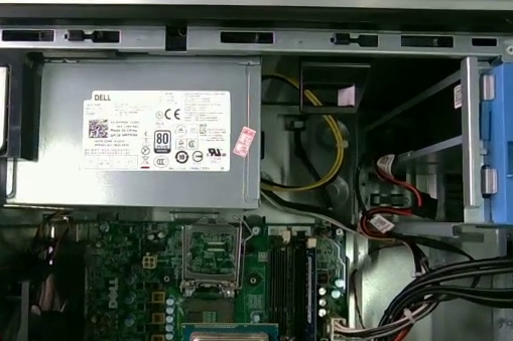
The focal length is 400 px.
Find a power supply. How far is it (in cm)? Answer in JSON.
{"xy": [131, 149], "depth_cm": 20.9}
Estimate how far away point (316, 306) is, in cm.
33.3
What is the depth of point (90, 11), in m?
0.197
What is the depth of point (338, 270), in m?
0.344
